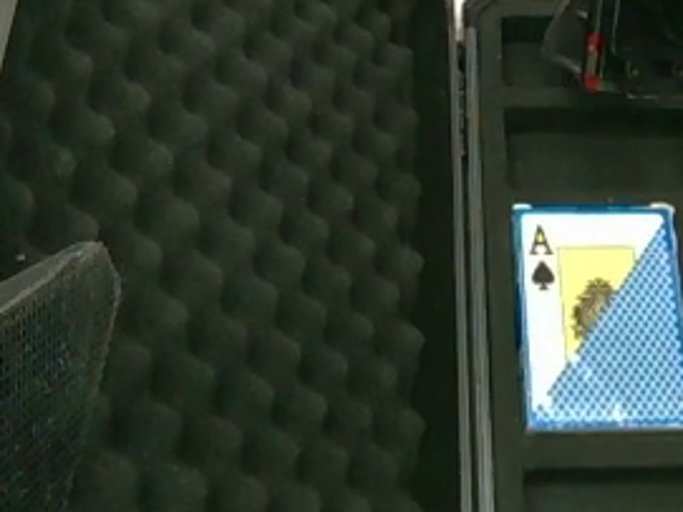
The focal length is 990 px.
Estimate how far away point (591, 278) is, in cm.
39.4
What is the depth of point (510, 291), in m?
0.393
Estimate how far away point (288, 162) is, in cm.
36.5
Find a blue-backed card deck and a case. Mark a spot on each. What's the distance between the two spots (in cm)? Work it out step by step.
Blue-backed card deck: at (598, 268), depth ≈ 39.6 cm
Case: at (195, 66), depth ≈ 34.1 cm
Difference across the image ≈ 16.6 cm
Depth difference = 39.6 − 34.1 = 5.5 cm
Total distance = √(difference across the image² + depth difference²) = √(16.6² + 5.5²) = 17.5 cm
